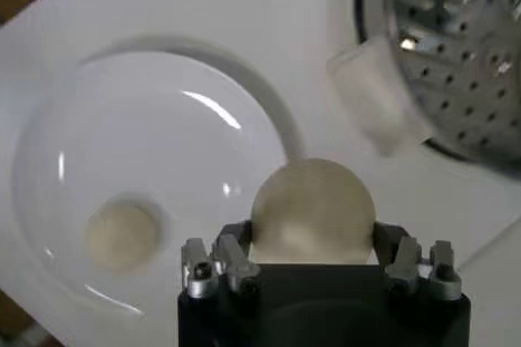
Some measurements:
In reality, the white plate is 33 cm wide.
The image puts the white plate at a depth of 44 cm.
